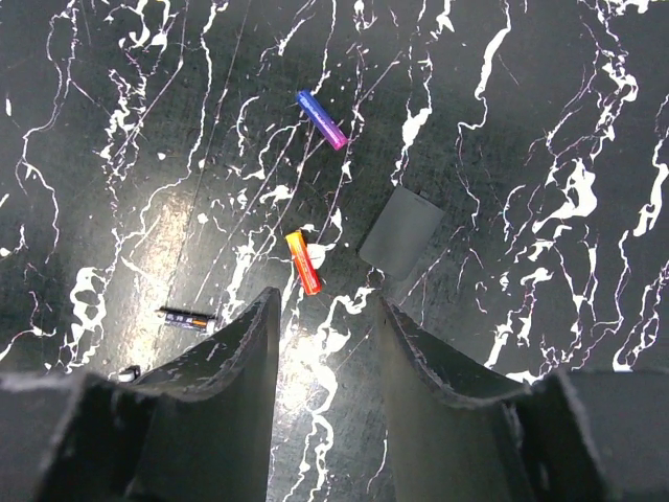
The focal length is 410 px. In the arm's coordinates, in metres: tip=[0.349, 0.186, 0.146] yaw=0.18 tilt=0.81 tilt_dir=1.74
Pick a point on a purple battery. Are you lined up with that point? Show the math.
Purple battery: at (307, 101)
Spot straight below the gripper: (334, 272)
Offset right in the picture ~ -0.016 m
Offset up in the picture ~ 0.111 m
Picture right, in the arm's axes = (cos(yaw), sin(yaw)) = (cos(0.18), sin(0.18)) = (0.984, 0.179)
Picture up, in the arm's axes = (-sin(yaw), cos(yaw)) = (-0.179, 0.984)
Move = offset right * picture right + offset up * picture up = -0.016 * (0.984, 0.179) + 0.111 * (-0.179, 0.984) = (-0.036, 0.106) m
New position = tip + move = (0.349, 0.186) + (-0.036, 0.106) = (0.313, 0.292) m
Length of the move = sqrt((-0.036)**2 + 0.106**2) = 0.112 m
Lined up (within 0.02 m)? 0.112 >= 0.02, so no
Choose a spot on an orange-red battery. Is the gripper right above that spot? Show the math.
Orange-red battery: at (296, 243)
Spot straight below the gripper: (334, 272)
Offset right in the picture ~ -0.025 m
Offset up in the picture ~ 0.021 m
Picture right, in the arm's axes = (cos(yaw), sin(yaw)) = (cos(0.18), sin(0.18)) = (0.984, 0.179)
Picture up, in the arm's axes = (-sin(yaw), cos(yaw)) = (-0.179, 0.984)
Move = offset right * picture right + offset up * picture up = -0.025 * (0.984, 0.179) + 0.021 * (-0.179, 0.984) = (-0.028, 0.016) m
New position = tip + move = (0.349, 0.186) + (-0.028, 0.016) = (0.321, 0.202) m
Length of the move = sqrt((-0.028)**2 + 0.016**2) = 0.032 m
Lined up (within 0.02 m)? 0.032 >= 0.02, so no
